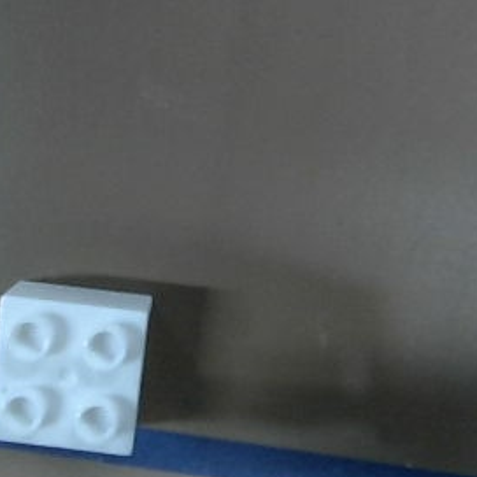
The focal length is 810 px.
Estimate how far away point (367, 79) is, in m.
0.187
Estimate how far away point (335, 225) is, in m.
0.191
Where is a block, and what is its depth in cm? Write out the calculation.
Position in the image: (67, 363)
Edges: (58, 446), (77, 289)
Size in the image = √((77 − 58)² + (446 − 289)²) = 158 px
Real size ≈ 3.5 cm
Depth = focal length × real size / size in the image = 810 × 3.5 / 158 = 17.9 cm
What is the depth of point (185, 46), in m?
0.188
